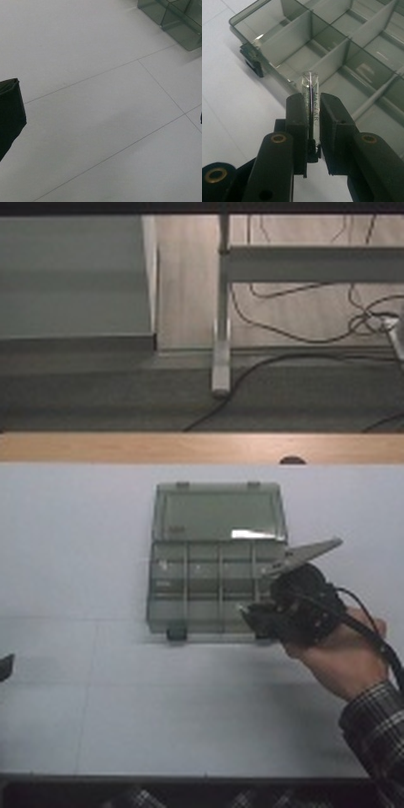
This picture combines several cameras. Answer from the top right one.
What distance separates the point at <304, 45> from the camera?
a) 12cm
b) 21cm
b
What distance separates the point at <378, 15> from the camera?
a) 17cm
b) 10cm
a
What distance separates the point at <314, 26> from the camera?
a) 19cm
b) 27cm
a
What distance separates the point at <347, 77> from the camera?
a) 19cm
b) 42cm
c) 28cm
a
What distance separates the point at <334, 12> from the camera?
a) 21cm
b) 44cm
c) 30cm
a
